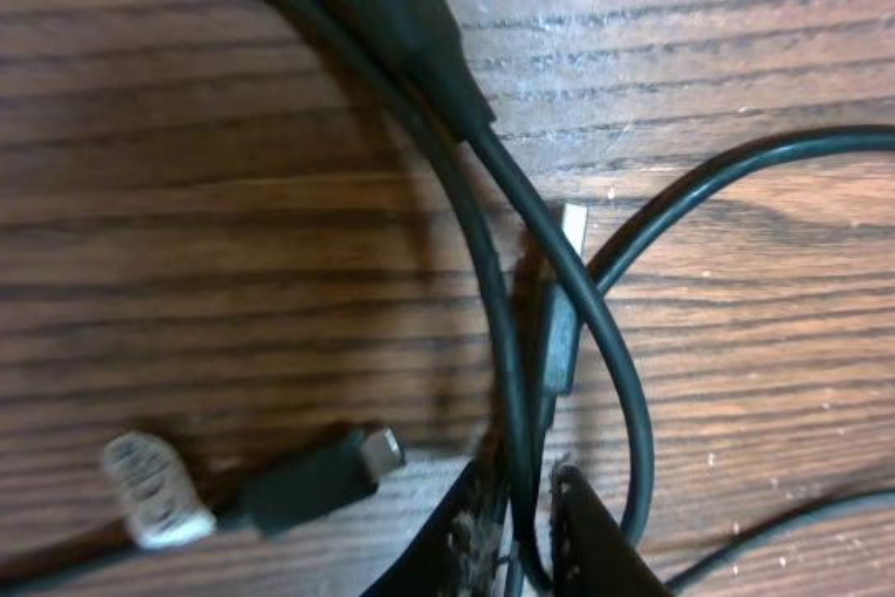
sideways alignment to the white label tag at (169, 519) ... left by 0.06 metres
